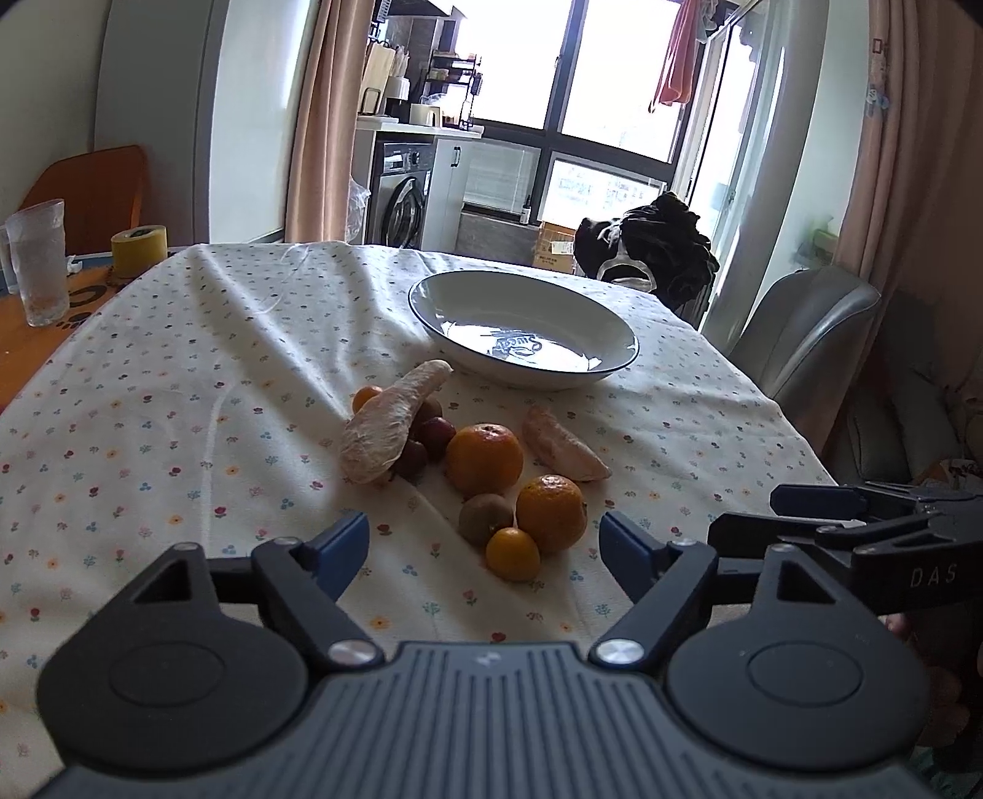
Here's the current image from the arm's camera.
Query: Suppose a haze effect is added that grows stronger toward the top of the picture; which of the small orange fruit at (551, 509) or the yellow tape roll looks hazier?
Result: the yellow tape roll
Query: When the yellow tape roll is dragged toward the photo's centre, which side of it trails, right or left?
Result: left
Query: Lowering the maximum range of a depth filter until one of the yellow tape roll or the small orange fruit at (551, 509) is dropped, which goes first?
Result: the yellow tape roll
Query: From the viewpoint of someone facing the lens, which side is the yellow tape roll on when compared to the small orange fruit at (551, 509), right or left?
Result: right
